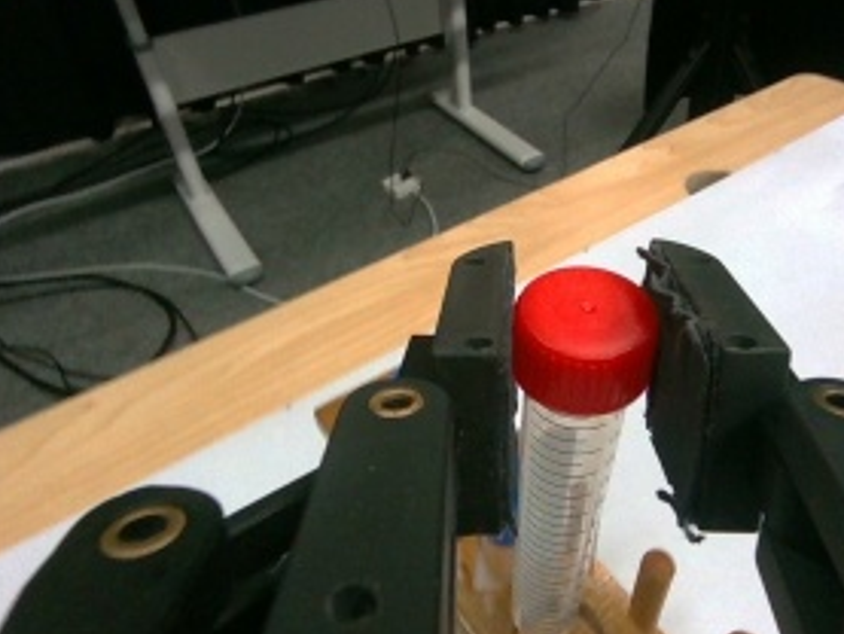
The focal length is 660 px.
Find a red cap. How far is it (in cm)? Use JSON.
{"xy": [583, 312], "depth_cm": 9.4}
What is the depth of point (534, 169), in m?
1.695
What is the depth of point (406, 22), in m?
1.721
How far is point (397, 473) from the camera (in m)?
0.060
